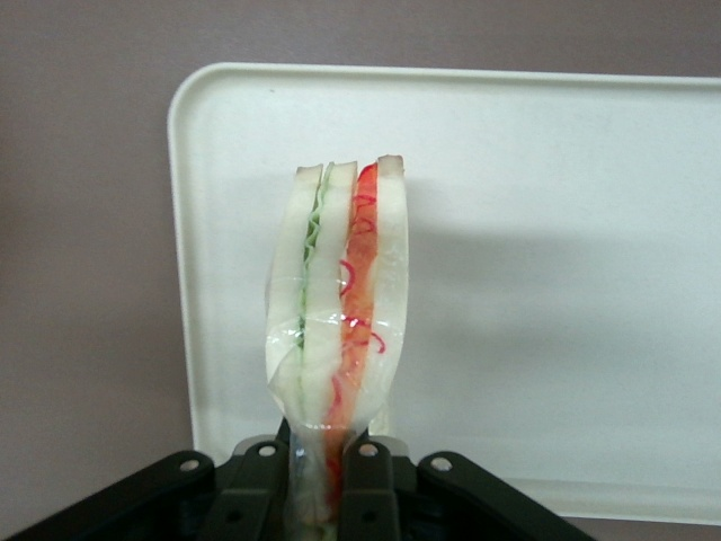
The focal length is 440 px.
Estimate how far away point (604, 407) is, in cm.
27.4
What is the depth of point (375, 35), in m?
0.23
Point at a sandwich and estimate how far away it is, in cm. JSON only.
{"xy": [336, 306], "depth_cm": 15.0}
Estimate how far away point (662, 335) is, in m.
0.26
